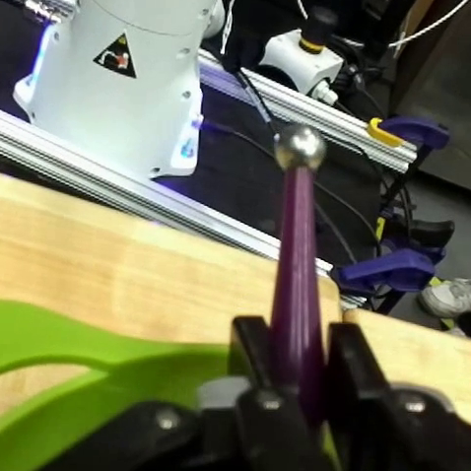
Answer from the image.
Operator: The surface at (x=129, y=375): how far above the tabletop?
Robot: 82 mm.
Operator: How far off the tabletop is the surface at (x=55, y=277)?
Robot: 0 mm.
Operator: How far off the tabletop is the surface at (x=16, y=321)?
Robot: 84 mm.
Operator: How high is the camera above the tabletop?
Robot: 230 mm.
